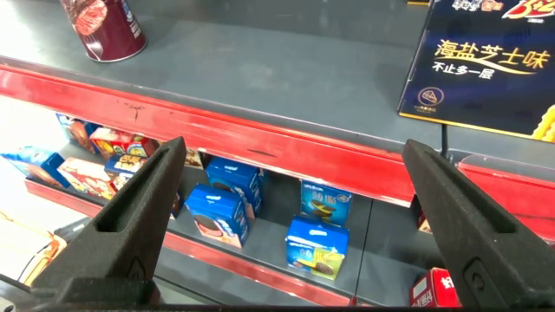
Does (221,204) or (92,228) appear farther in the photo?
(221,204)

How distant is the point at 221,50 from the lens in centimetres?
32.5

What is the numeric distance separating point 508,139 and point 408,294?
1.437 ft

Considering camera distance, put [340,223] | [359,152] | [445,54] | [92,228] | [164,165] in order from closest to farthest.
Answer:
[92,228] → [164,165] → [445,54] → [359,152] → [340,223]

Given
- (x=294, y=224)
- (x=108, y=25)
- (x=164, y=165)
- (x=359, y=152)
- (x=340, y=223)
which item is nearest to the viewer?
(x=164, y=165)

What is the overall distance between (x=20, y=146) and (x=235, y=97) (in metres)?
0.767

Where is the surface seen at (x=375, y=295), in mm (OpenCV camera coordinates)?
(190, 270, 543)

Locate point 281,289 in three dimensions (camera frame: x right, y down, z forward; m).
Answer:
(0.011, 0.297, 0.622)

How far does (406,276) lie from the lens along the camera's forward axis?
0.559 m

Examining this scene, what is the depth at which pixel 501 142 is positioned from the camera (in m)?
0.207

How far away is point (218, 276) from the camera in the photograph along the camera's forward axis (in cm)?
69.8

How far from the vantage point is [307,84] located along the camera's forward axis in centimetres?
27.3

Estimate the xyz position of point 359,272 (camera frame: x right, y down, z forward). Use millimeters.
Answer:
(168, 238, 572)

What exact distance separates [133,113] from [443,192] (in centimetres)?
28.6

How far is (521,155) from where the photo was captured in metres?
0.198

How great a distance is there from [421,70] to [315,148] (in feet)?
0.316

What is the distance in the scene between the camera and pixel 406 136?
0.223 meters

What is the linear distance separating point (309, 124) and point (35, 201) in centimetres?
111.7

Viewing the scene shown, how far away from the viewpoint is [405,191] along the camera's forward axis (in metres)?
0.222

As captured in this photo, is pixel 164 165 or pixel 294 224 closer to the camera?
pixel 164 165

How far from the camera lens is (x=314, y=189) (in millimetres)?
548

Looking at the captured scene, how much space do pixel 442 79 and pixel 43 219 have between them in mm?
1177

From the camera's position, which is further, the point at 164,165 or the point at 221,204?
the point at 221,204
